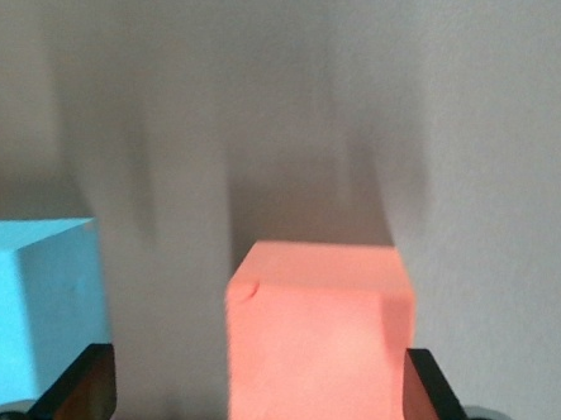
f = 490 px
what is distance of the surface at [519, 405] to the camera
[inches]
8.7
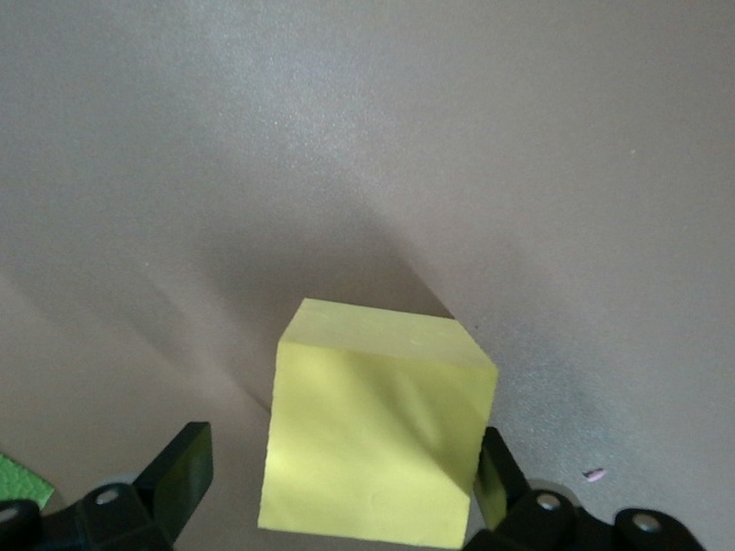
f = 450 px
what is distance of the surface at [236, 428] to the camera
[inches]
7.6
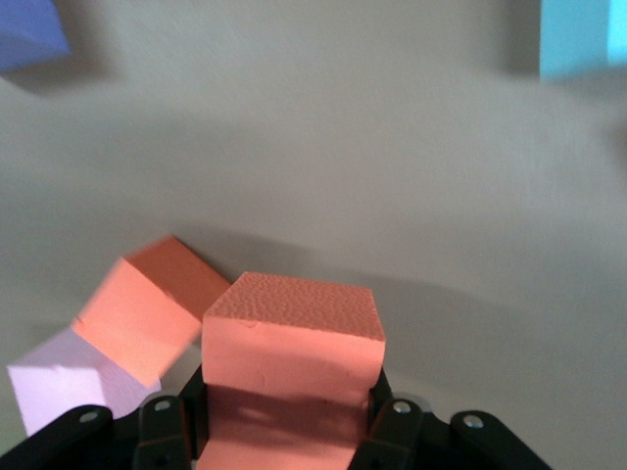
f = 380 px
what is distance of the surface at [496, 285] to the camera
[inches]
10.0
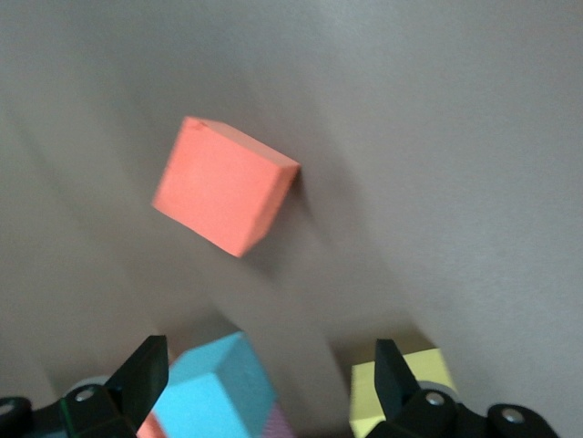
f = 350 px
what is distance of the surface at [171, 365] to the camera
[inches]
12.0
